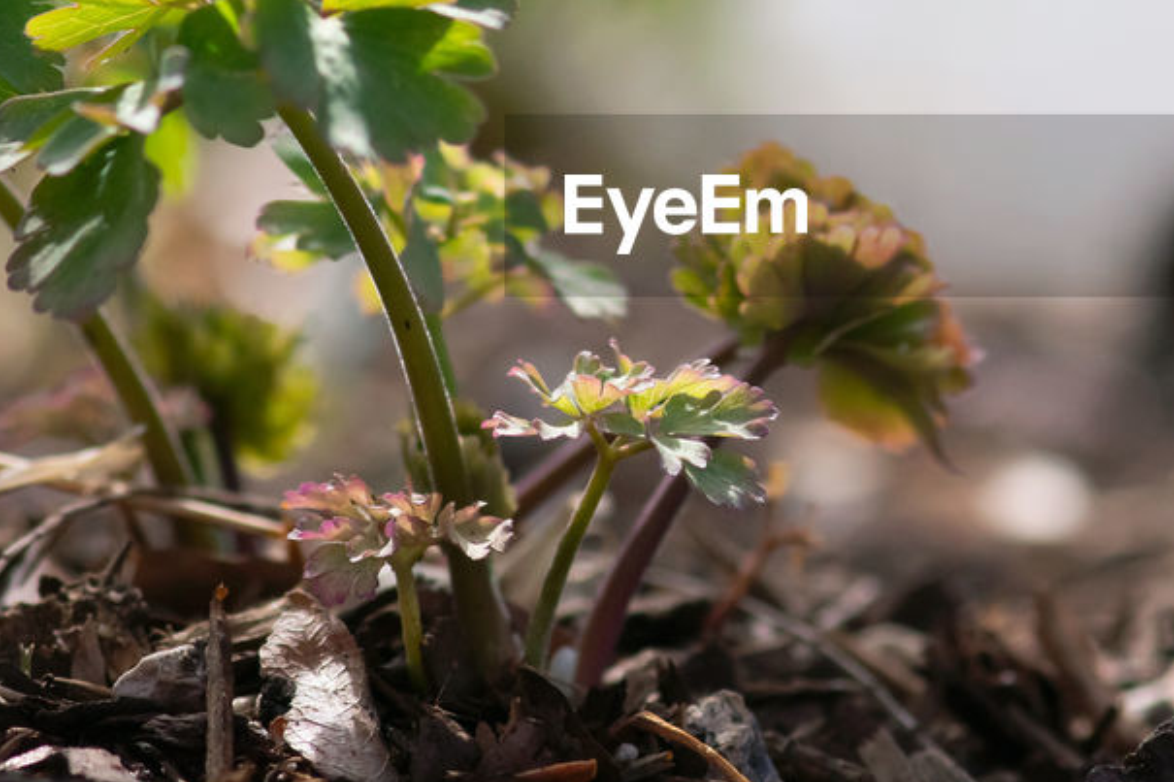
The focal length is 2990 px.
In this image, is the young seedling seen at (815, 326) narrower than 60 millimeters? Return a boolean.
True
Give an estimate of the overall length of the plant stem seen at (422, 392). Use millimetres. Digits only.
50
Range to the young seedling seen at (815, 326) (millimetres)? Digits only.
267
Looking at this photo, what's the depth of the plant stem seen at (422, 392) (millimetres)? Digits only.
252
